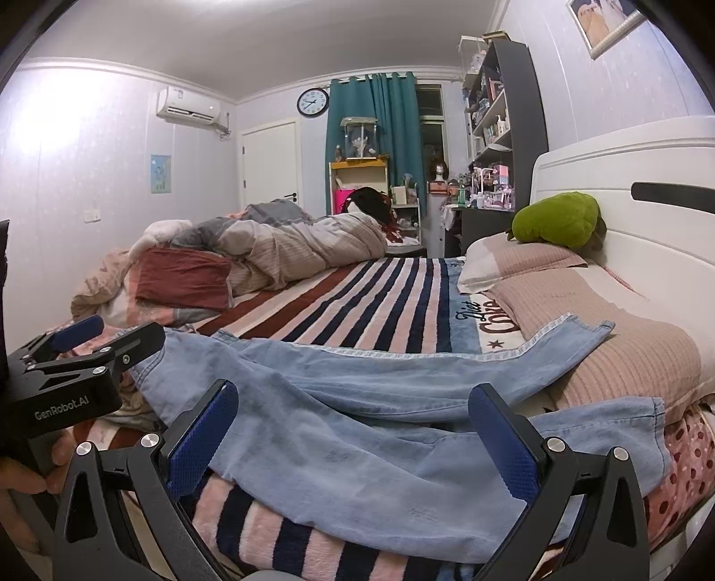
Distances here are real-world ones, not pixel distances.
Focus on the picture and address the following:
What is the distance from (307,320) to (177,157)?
289.0cm

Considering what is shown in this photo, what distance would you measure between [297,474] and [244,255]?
81.5cm

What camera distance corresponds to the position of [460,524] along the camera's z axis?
0.175 m

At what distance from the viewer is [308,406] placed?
1.101 feet

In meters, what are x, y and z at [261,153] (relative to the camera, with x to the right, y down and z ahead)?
(-1.209, -2.045, 3.183)

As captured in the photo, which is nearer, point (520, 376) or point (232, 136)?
point (520, 376)

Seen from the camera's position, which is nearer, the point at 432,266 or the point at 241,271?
the point at 241,271

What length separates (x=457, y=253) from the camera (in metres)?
2.501

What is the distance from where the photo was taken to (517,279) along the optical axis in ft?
2.310

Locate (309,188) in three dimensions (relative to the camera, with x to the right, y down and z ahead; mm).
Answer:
(-520, -1450, 3209)

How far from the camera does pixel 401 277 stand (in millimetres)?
1085

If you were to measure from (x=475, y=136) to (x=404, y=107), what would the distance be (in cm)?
91.5

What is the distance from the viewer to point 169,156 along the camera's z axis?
84.33 inches

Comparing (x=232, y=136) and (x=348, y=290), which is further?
(x=232, y=136)

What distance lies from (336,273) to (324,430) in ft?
3.041

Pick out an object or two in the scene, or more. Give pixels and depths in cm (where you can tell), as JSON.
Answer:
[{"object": "pillows", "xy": [626, 358]}, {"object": "legs", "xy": [514, 358], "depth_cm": 45.3}, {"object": "hems", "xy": [657, 429]}]

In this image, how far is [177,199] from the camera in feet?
7.887

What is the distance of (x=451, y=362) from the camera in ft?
1.479
